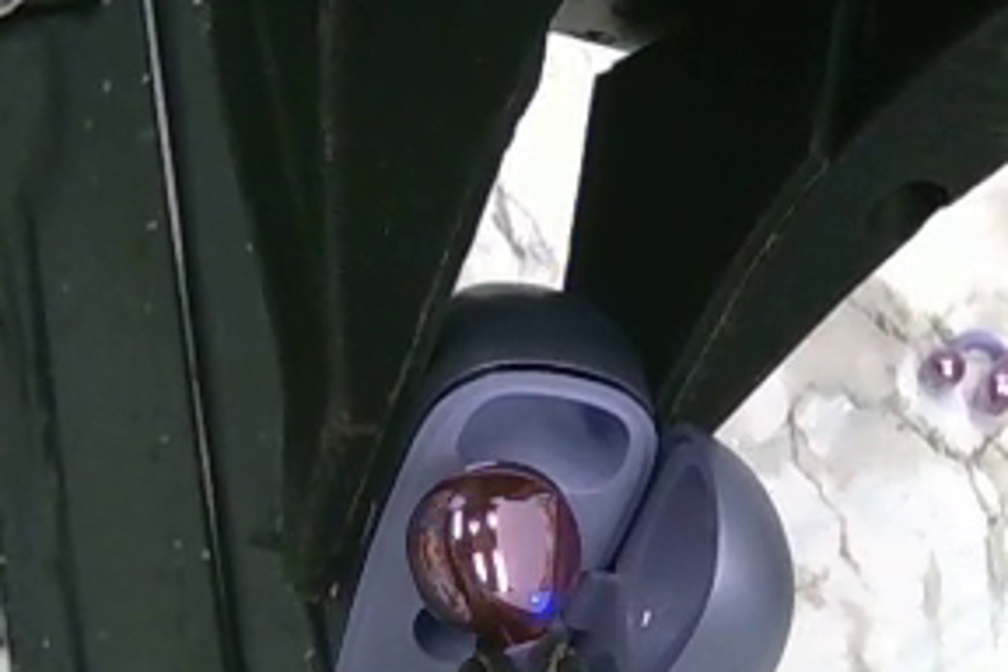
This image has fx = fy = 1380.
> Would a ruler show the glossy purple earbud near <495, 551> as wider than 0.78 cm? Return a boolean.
true
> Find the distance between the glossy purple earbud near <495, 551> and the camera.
13.9 cm
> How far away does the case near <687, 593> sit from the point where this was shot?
14.2 cm
